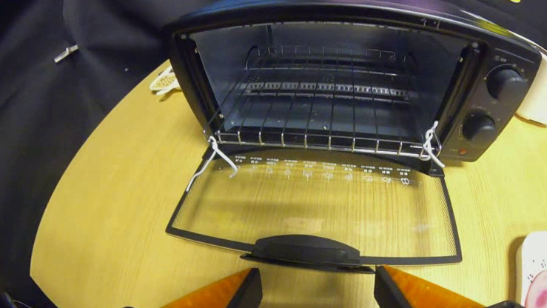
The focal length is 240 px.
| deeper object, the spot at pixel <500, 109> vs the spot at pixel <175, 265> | The spot at pixel <175, 265>. |
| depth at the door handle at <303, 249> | 219 mm. |
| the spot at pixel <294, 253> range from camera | 217 mm. |
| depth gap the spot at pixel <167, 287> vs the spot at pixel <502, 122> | 53 mm. |
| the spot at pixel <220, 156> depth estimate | 287 mm. |
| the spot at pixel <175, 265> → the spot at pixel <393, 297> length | 238 mm. |
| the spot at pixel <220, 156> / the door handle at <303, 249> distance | 153 mm. |
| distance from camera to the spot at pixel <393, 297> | 91 mm. |
